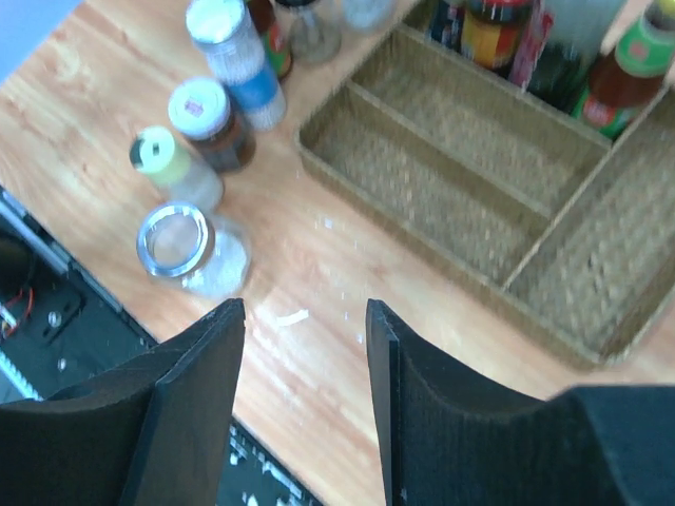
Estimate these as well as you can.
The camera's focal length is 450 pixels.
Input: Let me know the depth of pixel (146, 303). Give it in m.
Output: 0.494 metres
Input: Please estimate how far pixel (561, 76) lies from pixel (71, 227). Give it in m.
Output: 0.554 metres
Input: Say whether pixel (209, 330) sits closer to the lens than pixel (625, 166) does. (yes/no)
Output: yes
